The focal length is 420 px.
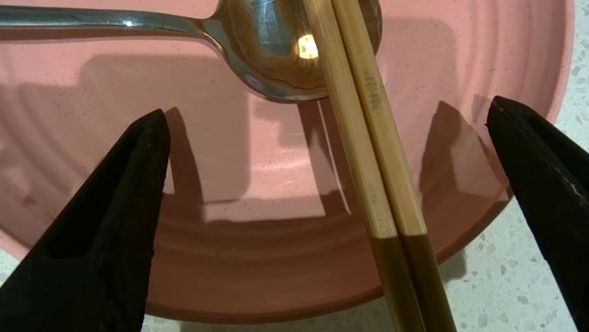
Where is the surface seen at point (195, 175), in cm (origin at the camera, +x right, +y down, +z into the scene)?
(-3.1, 0.3, 13.0)

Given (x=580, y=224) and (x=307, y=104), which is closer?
(x=580, y=224)

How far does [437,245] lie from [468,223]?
0.035 feet

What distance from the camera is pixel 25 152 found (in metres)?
0.119

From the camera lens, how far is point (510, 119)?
0.370 feet

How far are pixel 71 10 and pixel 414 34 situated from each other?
0.361ft

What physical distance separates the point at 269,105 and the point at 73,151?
60mm

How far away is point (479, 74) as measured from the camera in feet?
0.466

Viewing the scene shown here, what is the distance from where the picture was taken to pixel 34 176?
0.117 metres

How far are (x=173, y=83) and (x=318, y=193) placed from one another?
5.8 centimetres

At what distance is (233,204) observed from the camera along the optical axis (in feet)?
0.427

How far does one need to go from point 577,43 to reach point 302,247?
0.138 meters

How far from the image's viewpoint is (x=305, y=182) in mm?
135

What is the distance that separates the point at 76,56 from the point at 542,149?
0.135m

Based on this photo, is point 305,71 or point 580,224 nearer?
point 580,224

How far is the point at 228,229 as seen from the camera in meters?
0.127

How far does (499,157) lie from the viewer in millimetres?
121

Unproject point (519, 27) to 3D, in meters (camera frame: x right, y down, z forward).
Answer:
(0.077, -0.047, 0.140)

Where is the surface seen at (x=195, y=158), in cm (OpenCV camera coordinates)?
(-3.1, -0.3, 13.1)

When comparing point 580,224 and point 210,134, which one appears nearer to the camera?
point 580,224

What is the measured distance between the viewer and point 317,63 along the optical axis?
0.120 meters
